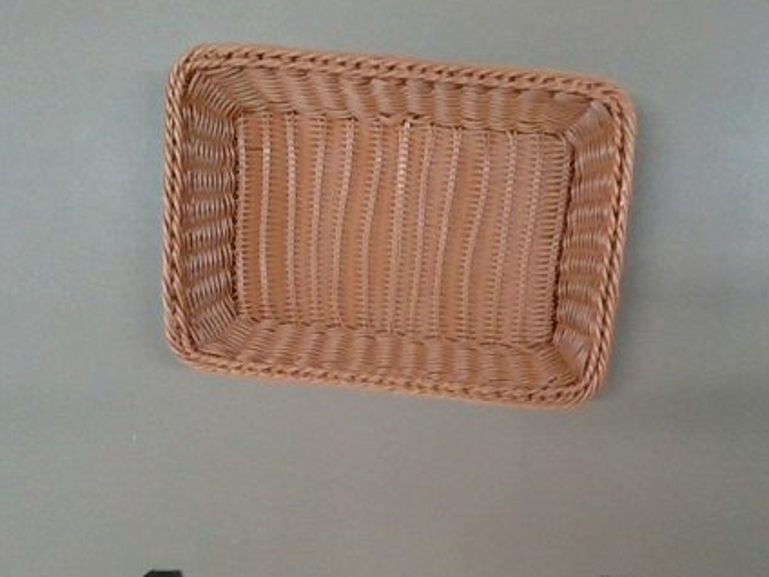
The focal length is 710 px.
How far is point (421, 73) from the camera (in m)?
0.504
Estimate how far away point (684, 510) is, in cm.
61.5
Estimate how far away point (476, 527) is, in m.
0.628
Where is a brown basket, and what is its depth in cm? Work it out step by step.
Location: (389, 224)
Edge pixels: (165, 204), (622, 245)
Size in pixels = √((622 - 165)² + (245 - 204)²) = 459 px
Real size ≈ 34.3 cm
Depth = focal length × real size / size in pixels = 710 × 34.3 / 459 = 53.1 cm
